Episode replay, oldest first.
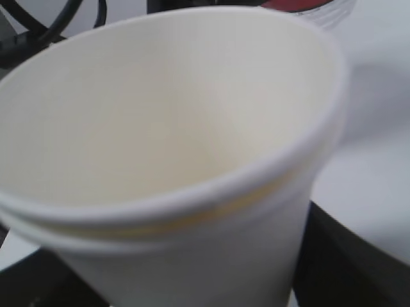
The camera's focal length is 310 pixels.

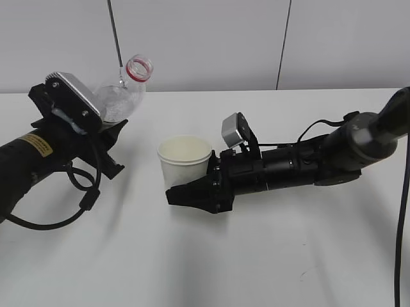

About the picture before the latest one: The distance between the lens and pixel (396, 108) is 9.7 inches.
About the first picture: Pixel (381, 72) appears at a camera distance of 11.5 inches.
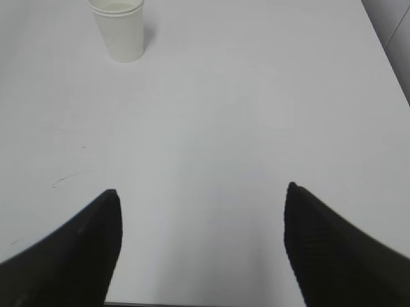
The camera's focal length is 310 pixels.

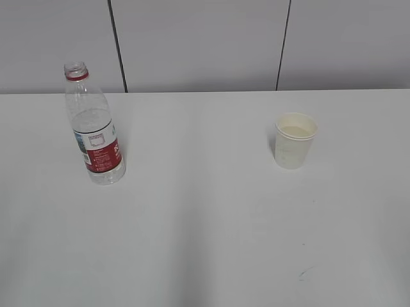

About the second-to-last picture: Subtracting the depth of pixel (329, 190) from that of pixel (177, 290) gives -2.9 inches.
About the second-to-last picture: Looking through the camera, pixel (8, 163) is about 14.2 inches away.
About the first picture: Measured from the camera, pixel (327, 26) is 16.1 inches away.
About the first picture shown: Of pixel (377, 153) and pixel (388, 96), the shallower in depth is pixel (377, 153).
